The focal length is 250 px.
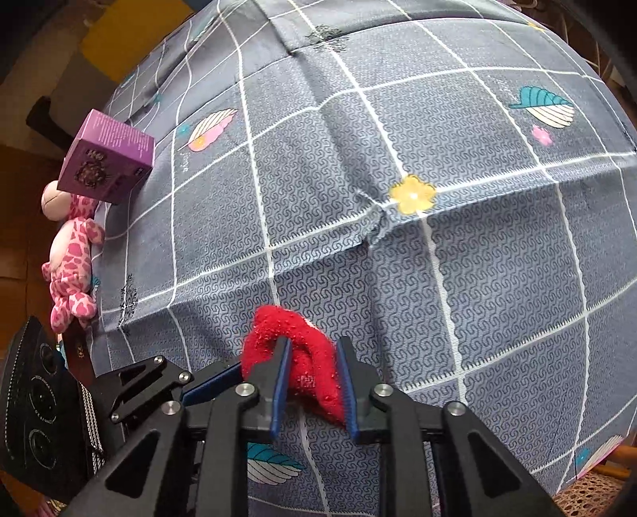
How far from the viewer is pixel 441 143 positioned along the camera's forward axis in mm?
126

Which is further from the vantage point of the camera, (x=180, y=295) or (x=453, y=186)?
(x=180, y=295)

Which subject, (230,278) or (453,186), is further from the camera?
(230,278)

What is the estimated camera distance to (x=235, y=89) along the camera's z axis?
0.203m

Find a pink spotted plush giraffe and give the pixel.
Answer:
[72,259]

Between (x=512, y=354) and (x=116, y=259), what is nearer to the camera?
(x=512, y=354)

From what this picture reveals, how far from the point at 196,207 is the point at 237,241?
0.217 feet

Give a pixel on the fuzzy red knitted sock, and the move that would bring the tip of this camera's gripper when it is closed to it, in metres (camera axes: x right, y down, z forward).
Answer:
(297, 358), offset (-0.009, 0.003, -0.014)

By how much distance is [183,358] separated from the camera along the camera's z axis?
187mm

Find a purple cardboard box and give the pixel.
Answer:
(106, 157)

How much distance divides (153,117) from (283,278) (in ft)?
1.305

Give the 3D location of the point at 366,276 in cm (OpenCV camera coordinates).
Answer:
(3.0, -0.1, 13.4)

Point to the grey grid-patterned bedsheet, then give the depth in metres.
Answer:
(398,259), 0.127 metres

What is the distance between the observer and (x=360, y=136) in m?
0.147

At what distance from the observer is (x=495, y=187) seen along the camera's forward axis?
10.9 cm

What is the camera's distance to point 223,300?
0.174 meters

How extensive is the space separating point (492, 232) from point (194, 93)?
374 millimetres

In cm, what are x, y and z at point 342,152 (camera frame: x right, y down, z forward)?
(2.0, -8.6, 15.1)

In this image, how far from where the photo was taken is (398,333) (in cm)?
12.4

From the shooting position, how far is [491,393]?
10.1cm

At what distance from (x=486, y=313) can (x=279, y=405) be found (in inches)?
4.50
